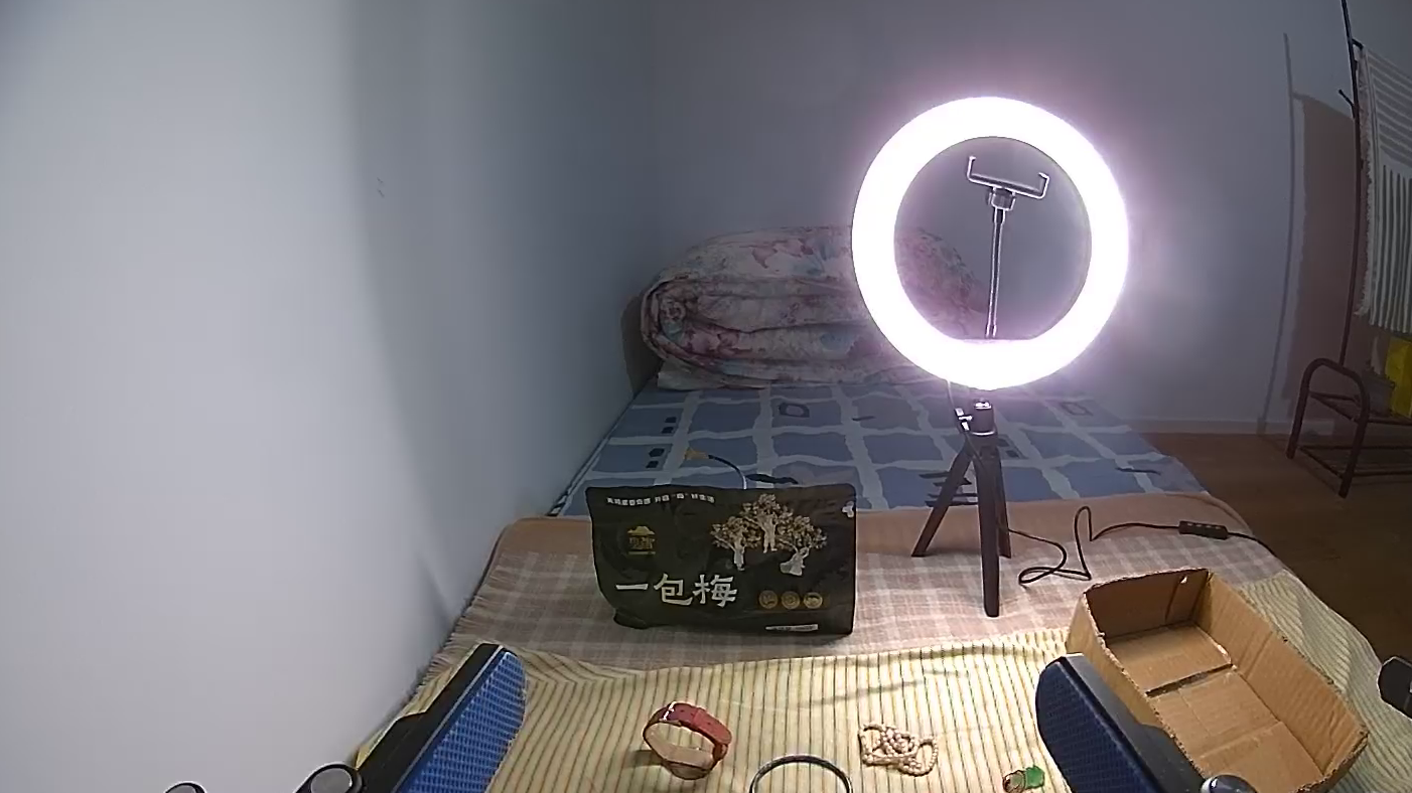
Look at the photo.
Suppose a gap were cut just big enough for the black snack bag at (679,553) to drop through. Could the red watch be dropped through it?
Answer: Yes
Suppose a gap were cut just big enough for the red watch to drop through. Could the black snack bag at (679,553) be dropped through it?
Answer: No
